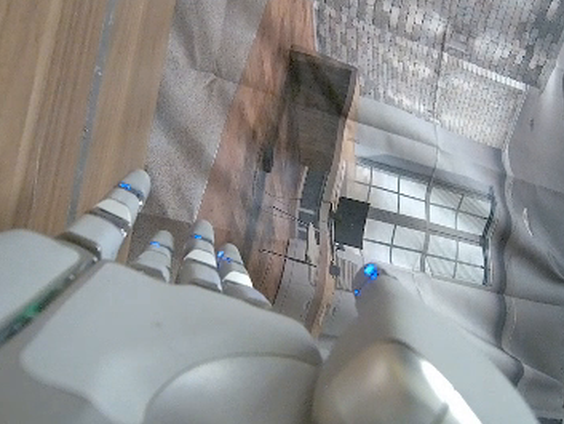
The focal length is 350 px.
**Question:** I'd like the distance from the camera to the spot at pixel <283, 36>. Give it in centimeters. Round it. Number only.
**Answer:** 58

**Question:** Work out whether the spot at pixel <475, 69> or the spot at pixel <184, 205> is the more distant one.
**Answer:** spot at pixel <475, 69>

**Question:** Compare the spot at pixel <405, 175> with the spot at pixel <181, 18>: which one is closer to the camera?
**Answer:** spot at pixel <181, 18>

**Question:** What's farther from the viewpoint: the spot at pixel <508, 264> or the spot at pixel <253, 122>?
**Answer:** spot at pixel <508, 264>

